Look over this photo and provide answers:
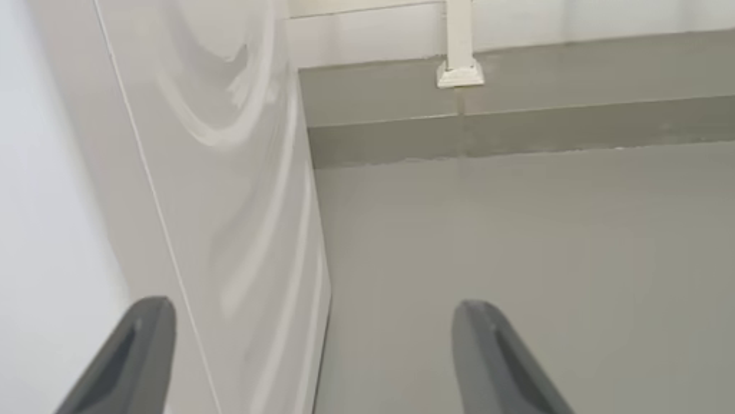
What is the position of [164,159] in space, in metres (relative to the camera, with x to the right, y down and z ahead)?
(-0.095, -0.022, 0.318)

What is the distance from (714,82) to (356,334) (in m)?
0.606

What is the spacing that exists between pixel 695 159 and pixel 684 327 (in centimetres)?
31.8

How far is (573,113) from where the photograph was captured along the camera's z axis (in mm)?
975

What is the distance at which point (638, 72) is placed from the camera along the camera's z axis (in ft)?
3.392

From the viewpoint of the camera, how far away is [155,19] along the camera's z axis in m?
0.315

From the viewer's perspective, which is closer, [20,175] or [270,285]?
[20,175]

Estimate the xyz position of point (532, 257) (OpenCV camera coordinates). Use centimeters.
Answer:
(18.3, 5.8, 82.0)

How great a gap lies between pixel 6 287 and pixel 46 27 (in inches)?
4.48

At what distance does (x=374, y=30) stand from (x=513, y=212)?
0.377m

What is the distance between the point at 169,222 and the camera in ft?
1.058

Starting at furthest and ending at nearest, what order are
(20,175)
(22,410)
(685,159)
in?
(685,159)
(22,410)
(20,175)

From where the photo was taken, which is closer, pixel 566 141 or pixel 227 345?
pixel 227 345

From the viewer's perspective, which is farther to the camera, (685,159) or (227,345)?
(685,159)

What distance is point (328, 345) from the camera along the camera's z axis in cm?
73.3

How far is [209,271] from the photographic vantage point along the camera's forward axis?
0.379 m

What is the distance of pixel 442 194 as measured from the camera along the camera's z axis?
94.3cm

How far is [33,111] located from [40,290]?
0.271ft

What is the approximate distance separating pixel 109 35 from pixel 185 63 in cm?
8.3

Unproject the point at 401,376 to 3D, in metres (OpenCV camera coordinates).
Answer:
(0.031, 0.165, 0.688)

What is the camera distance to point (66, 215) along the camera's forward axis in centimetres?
25.5

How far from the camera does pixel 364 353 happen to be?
0.719m

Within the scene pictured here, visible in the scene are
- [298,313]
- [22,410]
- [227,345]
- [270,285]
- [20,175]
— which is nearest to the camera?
[20,175]
